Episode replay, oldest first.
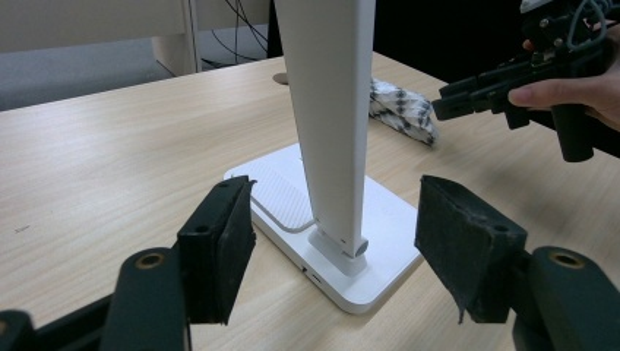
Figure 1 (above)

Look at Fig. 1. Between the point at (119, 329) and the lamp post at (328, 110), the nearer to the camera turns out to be the point at (119, 329).
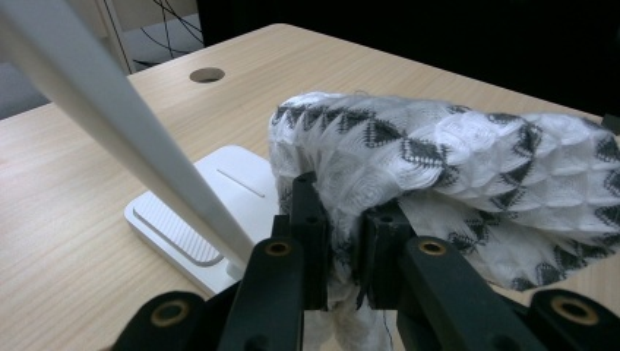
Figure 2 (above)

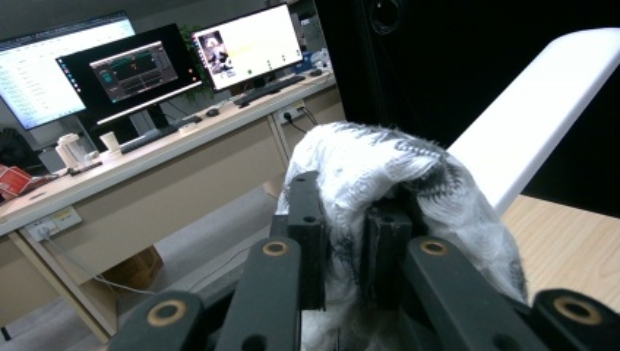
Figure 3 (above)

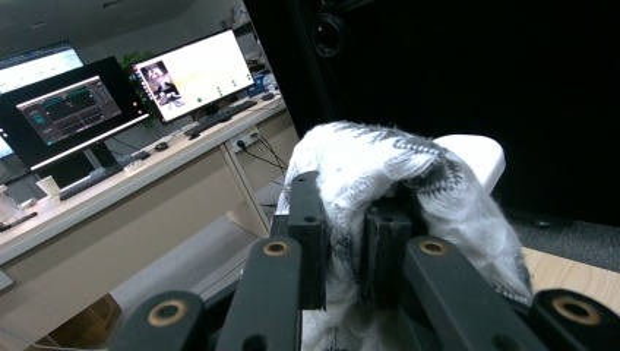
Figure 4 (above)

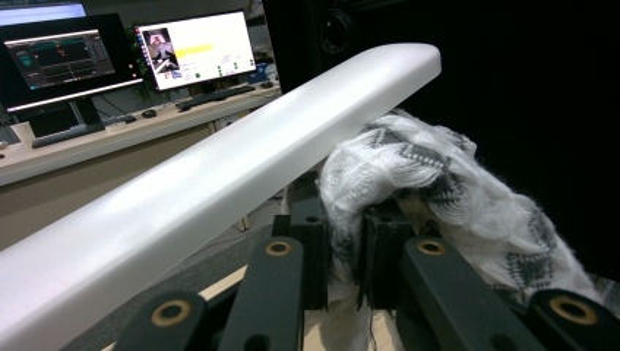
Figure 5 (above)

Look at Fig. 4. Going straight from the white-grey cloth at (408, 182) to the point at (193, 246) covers 236.9 centimetres.
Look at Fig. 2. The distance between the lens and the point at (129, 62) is 154.8 centimetres.
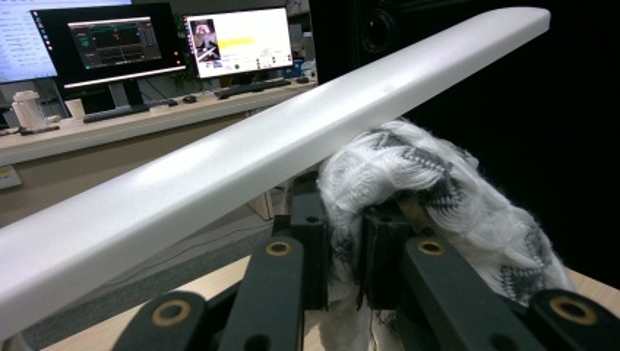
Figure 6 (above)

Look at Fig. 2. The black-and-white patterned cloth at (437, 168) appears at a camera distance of 8.4 centimetres.
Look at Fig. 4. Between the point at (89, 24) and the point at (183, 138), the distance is 408.9 centimetres.
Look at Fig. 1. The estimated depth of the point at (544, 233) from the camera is 30.6 centimetres.
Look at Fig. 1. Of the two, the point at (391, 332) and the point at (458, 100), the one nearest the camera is the point at (391, 332).
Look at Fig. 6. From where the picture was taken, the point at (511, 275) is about 8.5 centimetres away.
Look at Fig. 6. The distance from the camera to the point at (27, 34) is 361.0 centimetres.
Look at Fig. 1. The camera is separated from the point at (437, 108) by 34.5 centimetres.
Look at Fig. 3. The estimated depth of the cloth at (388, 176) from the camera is 8.0 centimetres.
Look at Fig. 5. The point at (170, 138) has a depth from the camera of 150.5 centimetres.
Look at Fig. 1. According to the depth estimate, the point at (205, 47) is 219.1 centimetres from the camera.
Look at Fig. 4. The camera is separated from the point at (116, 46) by 466.8 centimetres.
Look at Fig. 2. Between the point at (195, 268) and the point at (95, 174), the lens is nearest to the point at (195, 268).
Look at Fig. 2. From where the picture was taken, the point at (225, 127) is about 35.9 centimetres away.
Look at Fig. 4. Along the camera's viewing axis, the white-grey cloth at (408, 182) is 8.3 centimetres out.
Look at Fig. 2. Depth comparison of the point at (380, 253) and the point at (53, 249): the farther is the point at (53, 249).
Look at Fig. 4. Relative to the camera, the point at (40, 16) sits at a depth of 403.8 centimetres.
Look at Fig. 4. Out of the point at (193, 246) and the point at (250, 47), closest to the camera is the point at (193, 246).
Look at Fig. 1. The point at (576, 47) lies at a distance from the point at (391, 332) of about 27.1 centimetres.
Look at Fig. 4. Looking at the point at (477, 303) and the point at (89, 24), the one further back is the point at (89, 24).
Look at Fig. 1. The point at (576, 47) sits 25.8 centimetres from the camera.
